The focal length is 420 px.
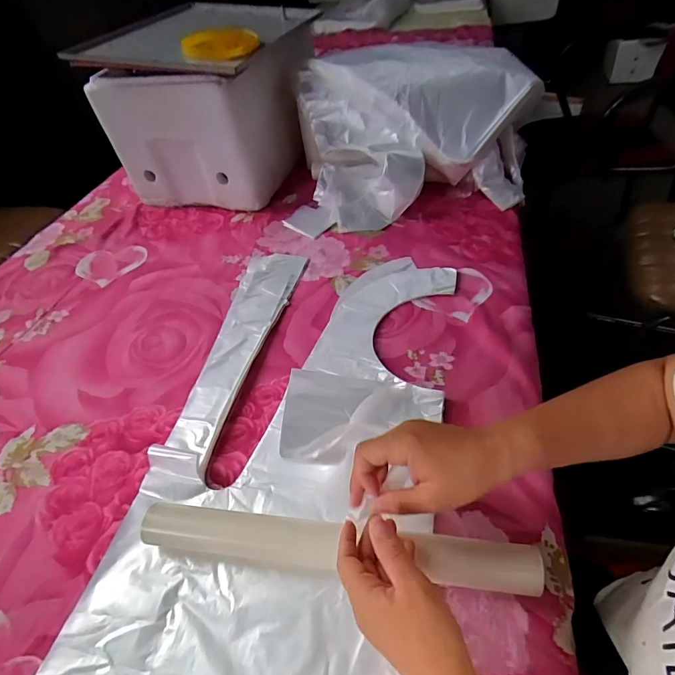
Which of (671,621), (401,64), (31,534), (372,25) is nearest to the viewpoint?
(671,621)

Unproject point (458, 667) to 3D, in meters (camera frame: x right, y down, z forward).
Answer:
(0.072, 0.197, 0.237)

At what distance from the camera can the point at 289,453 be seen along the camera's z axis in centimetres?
40.8

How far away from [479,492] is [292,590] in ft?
0.648

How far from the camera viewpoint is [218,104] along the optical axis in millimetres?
697

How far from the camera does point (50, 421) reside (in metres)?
0.545

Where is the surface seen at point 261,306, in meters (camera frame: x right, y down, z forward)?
(-0.114, -0.046, 0.640)

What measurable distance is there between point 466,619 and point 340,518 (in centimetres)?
14.2

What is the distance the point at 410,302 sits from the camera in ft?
2.046

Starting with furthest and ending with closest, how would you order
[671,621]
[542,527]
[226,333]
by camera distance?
[226,333] > [542,527] > [671,621]

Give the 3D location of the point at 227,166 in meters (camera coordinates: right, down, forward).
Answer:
(-0.198, -0.310, 0.786)

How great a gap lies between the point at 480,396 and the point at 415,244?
0.330m

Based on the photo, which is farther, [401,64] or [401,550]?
[401,64]

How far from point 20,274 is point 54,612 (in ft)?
2.010

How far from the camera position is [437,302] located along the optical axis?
2.030ft

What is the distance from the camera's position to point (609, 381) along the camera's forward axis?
14.51 inches

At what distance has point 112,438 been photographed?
51.3 cm

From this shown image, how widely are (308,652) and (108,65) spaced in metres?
0.856

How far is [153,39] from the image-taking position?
2.484ft

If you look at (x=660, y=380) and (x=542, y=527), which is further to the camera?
(x=542, y=527)

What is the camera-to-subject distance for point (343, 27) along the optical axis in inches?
77.87

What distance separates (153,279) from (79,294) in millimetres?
123

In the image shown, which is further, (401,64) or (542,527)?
(401,64)
